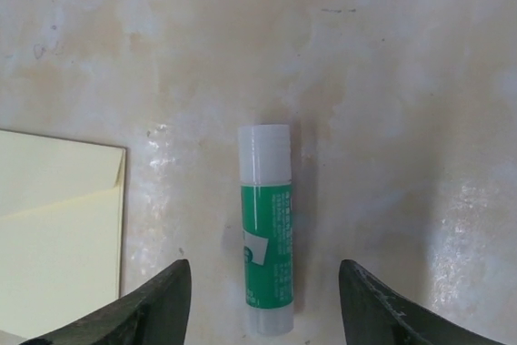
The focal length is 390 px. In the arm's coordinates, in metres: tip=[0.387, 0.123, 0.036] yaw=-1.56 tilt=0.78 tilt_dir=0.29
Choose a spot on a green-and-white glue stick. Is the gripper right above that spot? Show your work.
Green-and-white glue stick: at (263, 139)
Where the gripper would land: (266, 267)
Offset right in the image ≈ -0.001 m
Offset up in the image ≈ 0.047 m
Image right, in the arm's axes = (cos(yaw), sin(yaw)) = (cos(-1.56), sin(-1.56)) = (0.011, -1.000)
Image up, in the arm's axes = (-sin(yaw), cos(yaw)) = (1.000, 0.011)
Move = offset right × image right + offset up × image up = -0.001 × (0.011, -1.000) + 0.047 × (1.000, 0.011) = (0.047, 0.002) m
Target = tip + move = (0.387, 0.123) + (0.047, 0.002) = (0.434, 0.125) m
Distance to move = √(0.047² + 0.002²) = 0.047 m
Lined up (within 0.02 m)? 0.047 ≥ 0.02, so no
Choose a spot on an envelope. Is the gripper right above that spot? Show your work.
Envelope: at (7, 198)
Where the gripper would land: (266, 267)
Offset right in the image ≈ -0.144 m
Offset up in the image ≈ 0.021 m
Image right, in the arm's axes = (cos(yaw), sin(yaw)) = (cos(-1.56), sin(-1.56)) = (0.011, -1.000)
Image up, in the arm's axes = (-sin(yaw), cos(yaw)) = (1.000, 0.011)
Move = offset right × image right + offset up × image up = -0.144 × (0.011, -1.000) + 0.021 × (1.000, 0.011) = (0.019, 0.144) m
Target = tip + move = (0.387, 0.123) + (0.019, 0.144) = (0.406, 0.267) m
Distance to move = √(0.019² + 0.144²) = 0.145 m
Lined up (within 0.02 m)? 0.145 ≥ 0.02, so no
